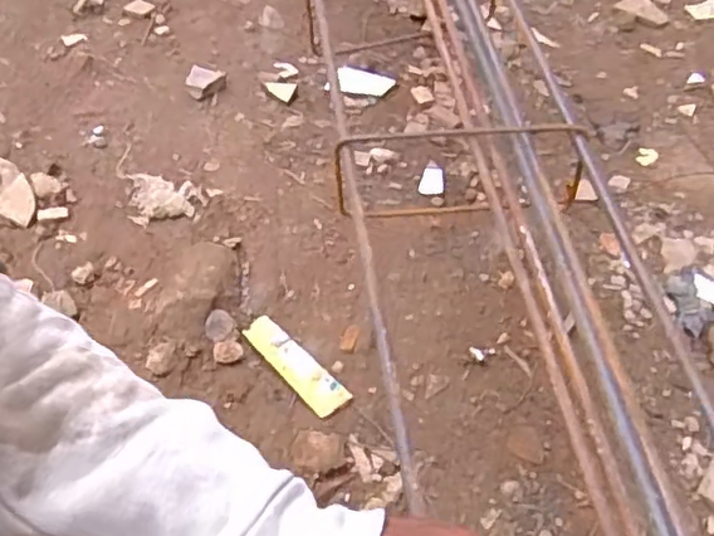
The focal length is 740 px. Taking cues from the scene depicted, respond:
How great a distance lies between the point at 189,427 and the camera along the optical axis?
0.334 meters

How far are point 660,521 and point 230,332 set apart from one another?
39.1cm

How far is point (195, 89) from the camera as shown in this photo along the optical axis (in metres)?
0.874

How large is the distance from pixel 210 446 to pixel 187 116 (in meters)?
0.594

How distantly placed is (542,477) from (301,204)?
362 mm

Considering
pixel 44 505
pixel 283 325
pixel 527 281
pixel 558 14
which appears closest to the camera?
pixel 44 505

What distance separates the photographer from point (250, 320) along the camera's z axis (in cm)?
67.9

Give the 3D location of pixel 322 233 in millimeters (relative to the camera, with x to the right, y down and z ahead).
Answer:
(-35, -35, 757)

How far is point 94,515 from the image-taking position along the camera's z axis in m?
0.314

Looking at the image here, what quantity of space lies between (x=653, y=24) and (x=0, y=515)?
3.254 feet

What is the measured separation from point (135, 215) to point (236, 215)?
0.102 meters

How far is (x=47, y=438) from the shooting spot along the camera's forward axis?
12.59 inches

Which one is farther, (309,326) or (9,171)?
(9,171)

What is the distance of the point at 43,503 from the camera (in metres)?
0.317

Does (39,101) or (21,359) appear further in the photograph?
(39,101)

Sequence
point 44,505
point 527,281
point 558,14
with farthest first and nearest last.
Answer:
point 558,14
point 527,281
point 44,505

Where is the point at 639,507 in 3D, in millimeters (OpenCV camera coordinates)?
(151, 128, 397)

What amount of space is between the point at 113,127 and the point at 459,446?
512mm

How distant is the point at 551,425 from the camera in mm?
625

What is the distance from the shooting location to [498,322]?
0.690 m

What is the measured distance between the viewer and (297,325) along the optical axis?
67.8 centimetres

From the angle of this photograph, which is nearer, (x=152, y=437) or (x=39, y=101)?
(x=152, y=437)

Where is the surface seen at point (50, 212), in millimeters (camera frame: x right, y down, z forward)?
(-306, -56, 742)
